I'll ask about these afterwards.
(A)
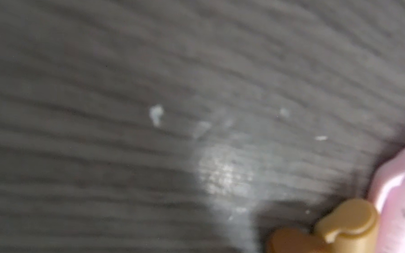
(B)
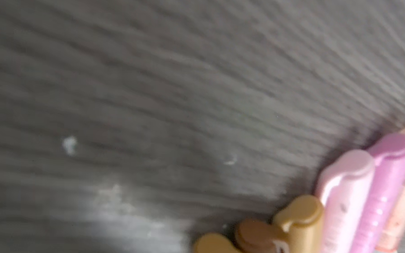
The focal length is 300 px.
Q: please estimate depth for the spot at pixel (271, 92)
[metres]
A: That's 0.074 m.
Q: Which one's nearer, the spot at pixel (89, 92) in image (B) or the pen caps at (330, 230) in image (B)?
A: Looks like the spot at pixel (89, 92) in image (B).
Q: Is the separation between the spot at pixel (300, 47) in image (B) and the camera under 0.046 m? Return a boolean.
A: false
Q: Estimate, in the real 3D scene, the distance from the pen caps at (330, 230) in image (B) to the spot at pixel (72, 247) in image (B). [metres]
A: approx 0.081 m
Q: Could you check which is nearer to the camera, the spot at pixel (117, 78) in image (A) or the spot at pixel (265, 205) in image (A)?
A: Pretty sure it's the spot at pixel (117, 78) in image (A).
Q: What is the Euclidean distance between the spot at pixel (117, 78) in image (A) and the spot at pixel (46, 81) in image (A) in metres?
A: Roughly 0.009 m in a straight line.
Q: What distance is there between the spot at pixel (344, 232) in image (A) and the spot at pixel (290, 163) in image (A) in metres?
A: My estimate is 0.025 m.
